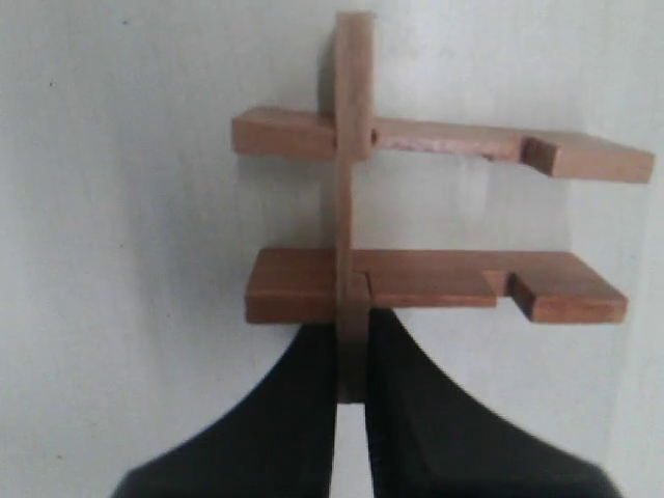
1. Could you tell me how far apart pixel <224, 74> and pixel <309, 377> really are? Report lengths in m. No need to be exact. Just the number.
0.06
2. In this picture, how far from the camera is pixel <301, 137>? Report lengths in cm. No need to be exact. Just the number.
9
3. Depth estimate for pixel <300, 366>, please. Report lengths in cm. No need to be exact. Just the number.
9
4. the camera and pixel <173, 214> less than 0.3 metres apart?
yes
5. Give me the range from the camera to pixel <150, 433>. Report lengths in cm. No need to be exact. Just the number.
14
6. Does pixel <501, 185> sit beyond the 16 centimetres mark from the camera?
no
